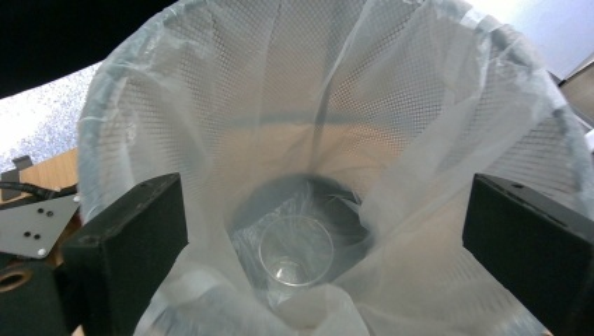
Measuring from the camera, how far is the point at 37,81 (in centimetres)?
105.0

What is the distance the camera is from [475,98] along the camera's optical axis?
0.18 m

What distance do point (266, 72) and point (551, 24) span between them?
1508mm

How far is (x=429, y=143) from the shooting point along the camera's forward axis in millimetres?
236

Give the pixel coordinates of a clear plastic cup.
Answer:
(296,249)

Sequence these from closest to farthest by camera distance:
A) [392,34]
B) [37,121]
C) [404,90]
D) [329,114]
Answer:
[392,34]
[404,90]
[329,114]
[37,121]

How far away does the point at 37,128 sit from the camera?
120.7 cm

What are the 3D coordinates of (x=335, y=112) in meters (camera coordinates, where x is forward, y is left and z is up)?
(0.296, -0.039, 0.055)

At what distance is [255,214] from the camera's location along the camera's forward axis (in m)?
0.38

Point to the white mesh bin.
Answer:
[329, 105]

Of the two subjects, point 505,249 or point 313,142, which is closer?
point 505,249

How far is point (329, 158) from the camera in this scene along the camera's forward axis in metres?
0.36

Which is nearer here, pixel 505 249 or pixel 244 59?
pixel 505 249

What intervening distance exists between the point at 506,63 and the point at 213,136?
210 millimetres

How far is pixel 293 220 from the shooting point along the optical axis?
38.7 centimetres

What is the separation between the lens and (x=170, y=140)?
0.666 feet

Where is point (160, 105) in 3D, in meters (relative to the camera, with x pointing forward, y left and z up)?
(0.181, 0.081, 0.038)

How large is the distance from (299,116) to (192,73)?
123mm

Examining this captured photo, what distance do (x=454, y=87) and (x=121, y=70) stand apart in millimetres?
197
